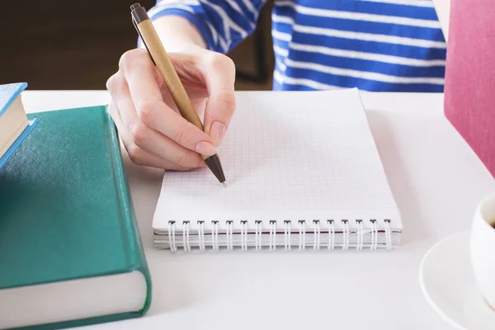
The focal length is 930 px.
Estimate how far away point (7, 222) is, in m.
0.544
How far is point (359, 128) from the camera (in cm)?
64.5
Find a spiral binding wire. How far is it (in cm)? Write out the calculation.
Pixel: (286, 235)
Endpoints: (169, 235), (390, 233)
Span in the image = sqrt((390 - 169)**2 + (235 - 233)**2) = 221 px
Physical span ~ 13.1 cm
Depth = focal length * physical span / span in the image = 930 * 13.1 / 221 = 55.1 cm
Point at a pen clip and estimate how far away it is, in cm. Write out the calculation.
Pixel: (143, 40)
Endpoints: (131, 17), (155, 65)
Span in the image = sqrt((155 - 131)**2 + (65 - 17)**2) = 54 px
Physical span ~ 3.6 cm
Depth = focal length * physical span / span in the image = 930 * 3.6 / 54 = 62.0 cm
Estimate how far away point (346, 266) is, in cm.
54.4
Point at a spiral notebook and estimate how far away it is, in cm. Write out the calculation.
Pixel: (284, 181)
Endpoints: (155, 210), (380, 161)
Span in the image = sqrt((380 - 155)**2 + (210 - 161)**2) = 230 px
Physical span ~ 14.5 cm
Depth = focal length * physical span / span in the image = 930 * 14.5 / 230 = 58.6 cm
